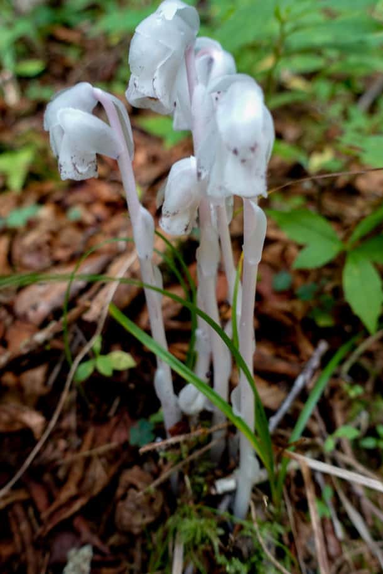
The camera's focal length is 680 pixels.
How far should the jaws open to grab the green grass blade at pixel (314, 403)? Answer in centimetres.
0.4 centimetres
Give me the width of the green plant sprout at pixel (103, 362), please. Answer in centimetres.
2.3 centimetres
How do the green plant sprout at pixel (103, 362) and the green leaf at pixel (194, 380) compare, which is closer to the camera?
The green leaf
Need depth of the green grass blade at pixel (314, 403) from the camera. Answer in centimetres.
25.3 centimetres
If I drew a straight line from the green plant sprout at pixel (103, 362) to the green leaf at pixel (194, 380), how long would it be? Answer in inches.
2.7 inches
